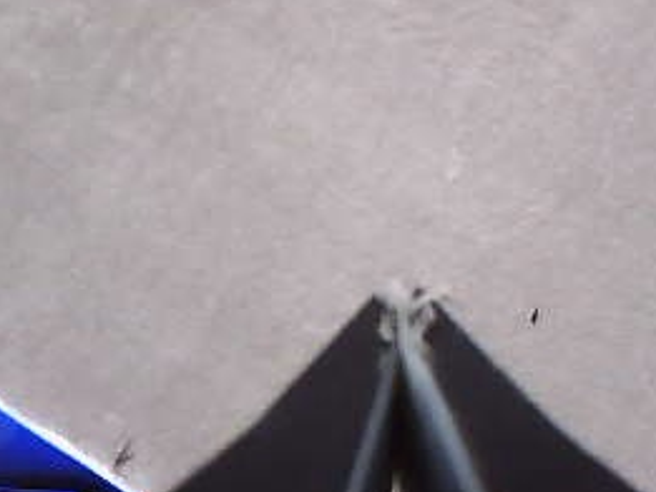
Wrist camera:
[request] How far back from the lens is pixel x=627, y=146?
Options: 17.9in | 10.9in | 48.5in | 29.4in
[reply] 17.9in
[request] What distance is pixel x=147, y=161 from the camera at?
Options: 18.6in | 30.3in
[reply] 18.6in
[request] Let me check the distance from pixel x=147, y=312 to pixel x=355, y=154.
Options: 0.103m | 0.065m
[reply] 0.103m
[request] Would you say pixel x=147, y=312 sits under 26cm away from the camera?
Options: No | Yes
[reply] No
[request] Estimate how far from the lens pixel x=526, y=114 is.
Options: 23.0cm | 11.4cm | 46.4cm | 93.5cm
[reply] 46.4cm
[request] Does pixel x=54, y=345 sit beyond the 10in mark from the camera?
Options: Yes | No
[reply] Yes
